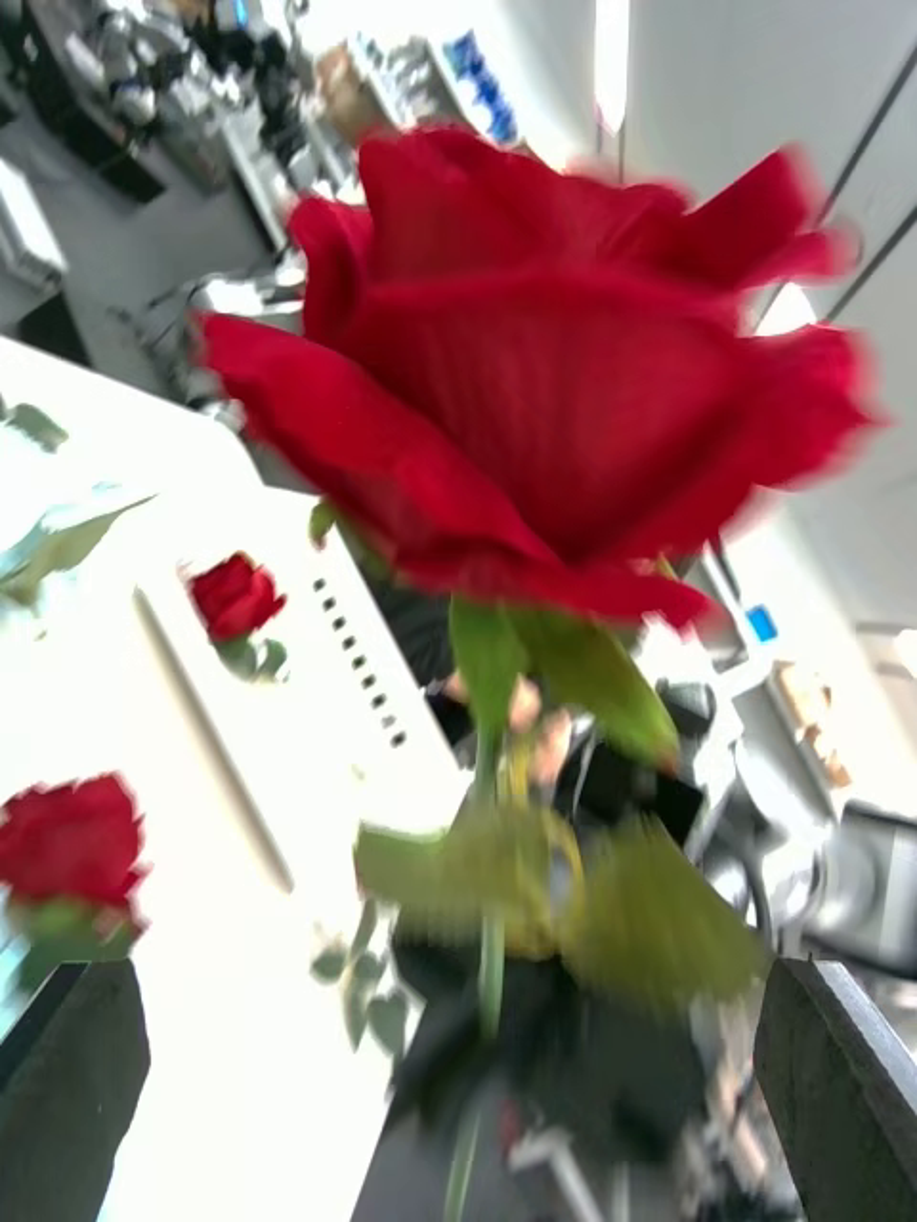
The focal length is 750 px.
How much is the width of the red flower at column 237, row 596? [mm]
about 72 millimetres
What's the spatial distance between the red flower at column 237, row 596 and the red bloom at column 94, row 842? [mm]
about 322 millimetres
